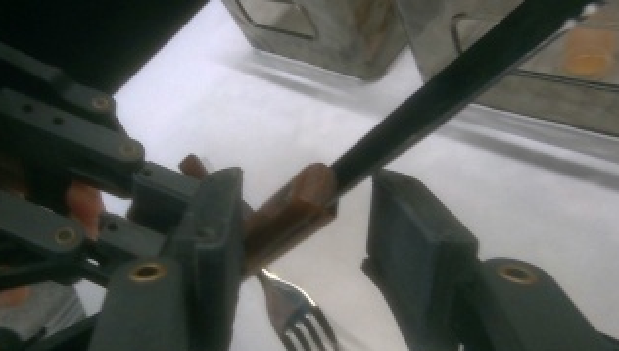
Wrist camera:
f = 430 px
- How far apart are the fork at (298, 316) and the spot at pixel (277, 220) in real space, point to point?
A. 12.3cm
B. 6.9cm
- A
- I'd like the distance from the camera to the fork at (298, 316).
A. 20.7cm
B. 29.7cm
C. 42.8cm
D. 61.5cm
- A
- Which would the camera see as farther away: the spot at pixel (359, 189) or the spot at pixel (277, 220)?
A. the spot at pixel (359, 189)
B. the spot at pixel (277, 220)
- A
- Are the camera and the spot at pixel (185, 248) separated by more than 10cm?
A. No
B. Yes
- A
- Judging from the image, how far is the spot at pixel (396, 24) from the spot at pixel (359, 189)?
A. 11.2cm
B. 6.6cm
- A
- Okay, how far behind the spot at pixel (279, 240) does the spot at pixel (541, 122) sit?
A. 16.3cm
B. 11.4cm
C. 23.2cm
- B
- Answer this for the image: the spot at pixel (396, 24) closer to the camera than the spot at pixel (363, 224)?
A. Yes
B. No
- B
